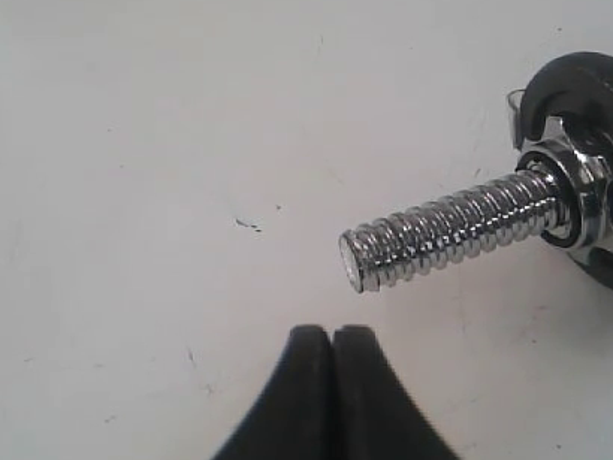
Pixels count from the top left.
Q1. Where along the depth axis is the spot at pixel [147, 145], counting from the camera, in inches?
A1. 14.2 inches

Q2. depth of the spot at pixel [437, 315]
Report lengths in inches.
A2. 10.8 inches

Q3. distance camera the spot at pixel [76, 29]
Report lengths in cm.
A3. 45.0 centimeters

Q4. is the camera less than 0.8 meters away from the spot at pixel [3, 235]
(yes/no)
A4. yes

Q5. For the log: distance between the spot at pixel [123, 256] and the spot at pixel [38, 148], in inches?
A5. 3.7 inches

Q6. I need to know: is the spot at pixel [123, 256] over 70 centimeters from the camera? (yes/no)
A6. no

